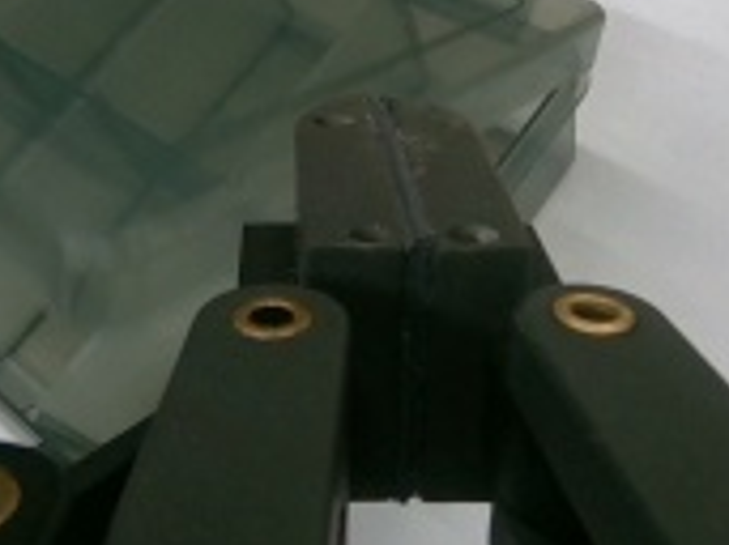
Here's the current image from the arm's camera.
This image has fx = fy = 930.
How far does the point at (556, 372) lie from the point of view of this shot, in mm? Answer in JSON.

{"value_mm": 71}

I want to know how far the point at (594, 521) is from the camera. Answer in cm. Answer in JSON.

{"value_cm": 6.4}

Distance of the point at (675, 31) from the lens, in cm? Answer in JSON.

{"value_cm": 23.8}

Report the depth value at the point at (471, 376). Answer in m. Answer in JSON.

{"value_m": 0.087}

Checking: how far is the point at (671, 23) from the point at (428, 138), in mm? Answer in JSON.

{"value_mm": 150}

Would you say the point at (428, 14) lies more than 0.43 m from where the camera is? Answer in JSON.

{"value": false}

